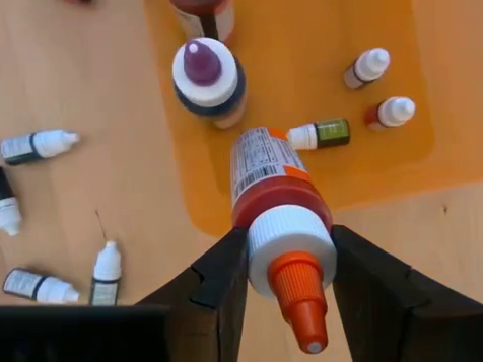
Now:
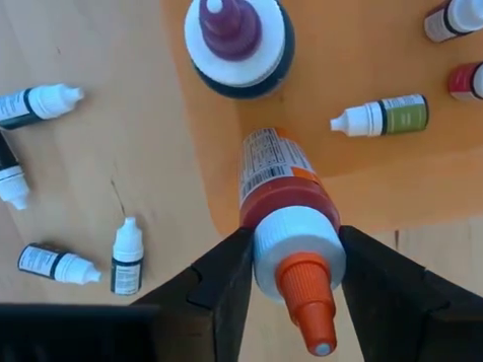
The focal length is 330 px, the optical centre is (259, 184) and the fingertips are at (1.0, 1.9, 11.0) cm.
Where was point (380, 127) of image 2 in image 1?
[315, 142]
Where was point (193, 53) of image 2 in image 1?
[178, 82]
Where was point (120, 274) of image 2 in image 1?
[98, 292]
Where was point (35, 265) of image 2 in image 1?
[19, 286]
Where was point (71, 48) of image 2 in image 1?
[73, 102]
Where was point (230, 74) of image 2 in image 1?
[204, 95]
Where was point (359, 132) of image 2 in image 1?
[300, 146]
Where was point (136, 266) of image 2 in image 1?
[114, 284]
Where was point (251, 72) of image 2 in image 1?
[218, 92]
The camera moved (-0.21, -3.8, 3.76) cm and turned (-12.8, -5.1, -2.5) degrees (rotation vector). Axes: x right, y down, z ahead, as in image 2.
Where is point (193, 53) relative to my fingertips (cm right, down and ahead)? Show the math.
Same point in image 1: (178, 82)
Lens distortion: small
Without the rotation = (178, 82) rotated by (12.8, 5.1, 2.5) degrees = (209, -7)
Parallax in y = -7 − 53 = -60 px
Pixels from centre = -7 − 184 = -191 px
Depth = (focal length × move down − pixels from centre × move ahead) / parallax = (330 × (-3.8) − (-191) × 3.76) / (-60) = (-1254 − (-718.16)) / (-60) = -535.84 / (-60) = 8.9 cm
Right of the camera = (x − centre x) × depth / focal length = (193 − 259) × 8.9 / 330 = -1.8 cm
Down from the camera = (y − centre y) × depth / focal length = (53 − 184) × 8.9 / 330 = -3.5 cm
Offset = (right, down, depth) − fingertips = (-1.8, -3.5, 8.9) − (1.0, 1.9, 11.0) = (-2.8, -5.4, -2.1) cm
Between the fingers? no
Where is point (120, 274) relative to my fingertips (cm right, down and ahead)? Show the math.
Same point in image 1: (98, 292)
Lens distortion: small
Without the rotation = (98, 292) rotated by (12.8, 5.1, 2.5) degrees = (136, 206)
Parallax in y = 206 − 274 = -68 px
Pixels from centre = 206 − 184 = 22 px
Depth = (focal length × move down − pixels from centre × move ahead) / parallax = (330 × (-3.8) − 22 × 3.76) / (-68) = (-1254 − 82.72) / (-68) = -1336.72 / (-68) = 19.7 cm
Right of the camera ≈ -8.4 cm
Down from the camera ≈ 5.4 cm
Offset = (right, down, depth) − fingertips = (-8.4, 5.4, 19.7) − (1.0, 1.9, 11.0) = (-9.4, 3.5, 8.7) cm
Between the fingers? no
